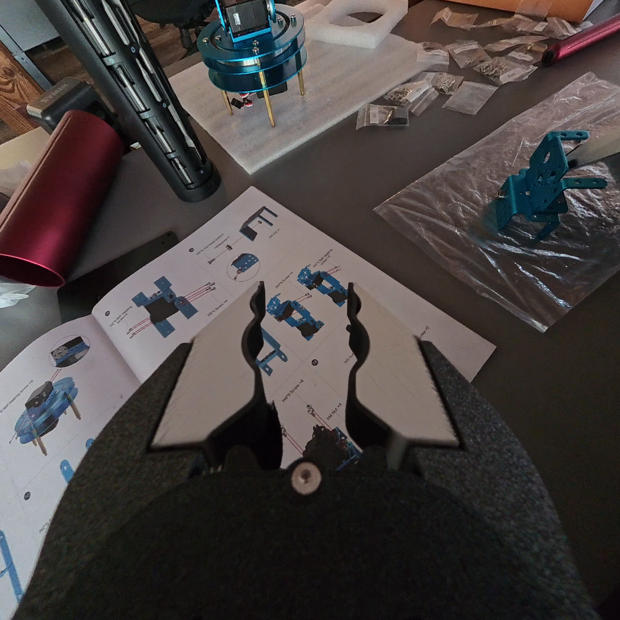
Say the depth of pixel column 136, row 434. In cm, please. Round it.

Approximately 6 centimetres

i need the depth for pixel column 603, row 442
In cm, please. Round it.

Approximately 16 centimetres

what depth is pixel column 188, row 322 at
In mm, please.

Approximately 231 millimetres

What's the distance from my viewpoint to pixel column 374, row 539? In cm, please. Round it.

Approximately 4 centimetres

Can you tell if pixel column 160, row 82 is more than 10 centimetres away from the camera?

Yes

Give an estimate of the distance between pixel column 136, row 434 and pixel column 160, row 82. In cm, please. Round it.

Approximately 28 centimetres

